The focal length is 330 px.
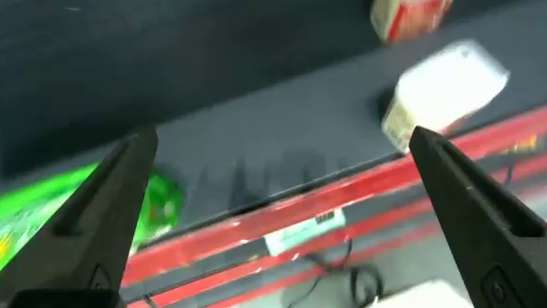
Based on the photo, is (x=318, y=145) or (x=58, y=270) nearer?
(x=58, y=270)

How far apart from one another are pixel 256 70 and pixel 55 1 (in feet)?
0.84

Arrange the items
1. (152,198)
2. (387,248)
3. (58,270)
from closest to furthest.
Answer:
(58,270), (152,198), (387,248)

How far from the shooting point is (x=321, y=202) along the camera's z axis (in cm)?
36.3

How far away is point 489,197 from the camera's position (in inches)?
3.72

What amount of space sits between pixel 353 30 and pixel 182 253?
34.6 centimetres

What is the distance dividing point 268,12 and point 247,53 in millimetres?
76

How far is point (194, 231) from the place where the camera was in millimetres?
338

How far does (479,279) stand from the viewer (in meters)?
0.09

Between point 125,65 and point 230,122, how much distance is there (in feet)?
0.58

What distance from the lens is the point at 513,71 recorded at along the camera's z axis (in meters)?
0.38

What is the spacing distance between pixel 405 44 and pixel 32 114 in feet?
1.60

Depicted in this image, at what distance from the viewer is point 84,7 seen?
0.40 m

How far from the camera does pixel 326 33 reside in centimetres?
43.5

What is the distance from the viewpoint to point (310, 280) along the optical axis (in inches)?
44.13

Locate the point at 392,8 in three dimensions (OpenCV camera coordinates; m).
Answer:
(0.134, -0.165, 0.374)

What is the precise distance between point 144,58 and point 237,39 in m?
0.13

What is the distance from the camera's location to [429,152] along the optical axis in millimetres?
116

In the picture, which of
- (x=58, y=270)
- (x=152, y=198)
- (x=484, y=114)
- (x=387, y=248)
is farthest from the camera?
(x=387, y=248)

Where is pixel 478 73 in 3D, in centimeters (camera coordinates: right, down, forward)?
(18.2, -7.1, 29.6)

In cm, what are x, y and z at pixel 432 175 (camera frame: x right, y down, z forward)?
(5.4, 0.7, 11.4)

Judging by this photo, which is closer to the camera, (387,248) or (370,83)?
(370,83)
